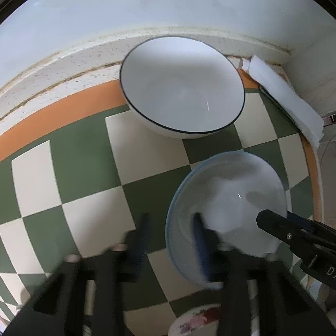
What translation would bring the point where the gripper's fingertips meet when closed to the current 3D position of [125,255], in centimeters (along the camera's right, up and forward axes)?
(-2.5, -0.6, -5.5)

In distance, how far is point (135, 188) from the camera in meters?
0.17

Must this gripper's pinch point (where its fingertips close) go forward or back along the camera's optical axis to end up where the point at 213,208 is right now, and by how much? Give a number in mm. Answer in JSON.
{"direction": "forward", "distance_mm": 35}

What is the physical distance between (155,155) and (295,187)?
0.774ft

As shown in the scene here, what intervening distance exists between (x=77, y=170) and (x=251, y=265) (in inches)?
7.17

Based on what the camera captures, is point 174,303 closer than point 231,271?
No

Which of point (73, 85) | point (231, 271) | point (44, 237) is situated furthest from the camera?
point (73, 85)

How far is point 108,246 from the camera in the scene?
6.13 inches

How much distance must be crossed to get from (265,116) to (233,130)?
0.08m

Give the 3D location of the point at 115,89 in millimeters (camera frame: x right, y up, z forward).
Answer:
(-67, 100, 176)

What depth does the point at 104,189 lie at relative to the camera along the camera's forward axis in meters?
0.16

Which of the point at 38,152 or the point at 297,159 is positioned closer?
the point at 38,152

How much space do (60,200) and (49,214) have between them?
27 mm

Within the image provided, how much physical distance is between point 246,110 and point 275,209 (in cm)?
14.5

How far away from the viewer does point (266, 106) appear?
0.692 ft

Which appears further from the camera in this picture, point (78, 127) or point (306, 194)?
point (306, 194)

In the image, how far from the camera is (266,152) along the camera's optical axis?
0.20 m

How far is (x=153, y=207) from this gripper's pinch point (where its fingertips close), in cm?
4.4

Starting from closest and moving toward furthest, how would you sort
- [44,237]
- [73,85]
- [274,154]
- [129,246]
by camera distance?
1. [129,246]
2. [44,237]
3. [73,85]
4. [274,154]

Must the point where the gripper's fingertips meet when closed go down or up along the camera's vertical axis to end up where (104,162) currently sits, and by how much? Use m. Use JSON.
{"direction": "up", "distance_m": 0.047}

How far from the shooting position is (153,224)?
166 millimetres

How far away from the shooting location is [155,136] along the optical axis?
6.97 inches

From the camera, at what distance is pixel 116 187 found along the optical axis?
0.17 meters

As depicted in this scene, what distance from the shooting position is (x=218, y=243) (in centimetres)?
8.0

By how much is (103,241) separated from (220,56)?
0.25 meters

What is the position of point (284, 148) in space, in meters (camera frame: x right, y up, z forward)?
(0.188, 0.034, 0.207)

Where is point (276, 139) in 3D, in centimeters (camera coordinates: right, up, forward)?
(17.1, 4.6, 20.6)
